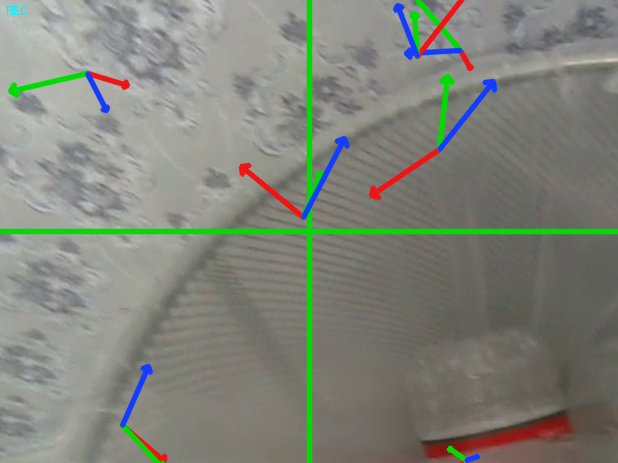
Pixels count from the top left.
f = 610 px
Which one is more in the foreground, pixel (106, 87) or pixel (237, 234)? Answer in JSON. {"value": "pixel (237, 234)"}
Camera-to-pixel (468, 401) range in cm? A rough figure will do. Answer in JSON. {"value_cm": 24}
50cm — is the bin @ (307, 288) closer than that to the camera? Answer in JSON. {"value": true}
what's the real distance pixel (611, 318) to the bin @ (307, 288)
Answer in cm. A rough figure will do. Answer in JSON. {"value_cm": 14}
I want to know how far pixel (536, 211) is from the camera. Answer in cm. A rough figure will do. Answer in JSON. {"value_cm": 22}
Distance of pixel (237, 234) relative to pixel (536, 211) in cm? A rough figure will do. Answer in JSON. {"value_cm": 11}
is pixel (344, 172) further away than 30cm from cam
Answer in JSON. {"value": false}
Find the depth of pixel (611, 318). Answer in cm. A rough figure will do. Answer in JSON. {"value_cm": 24}
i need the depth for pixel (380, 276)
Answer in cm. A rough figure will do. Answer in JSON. {"value_cm": 21}
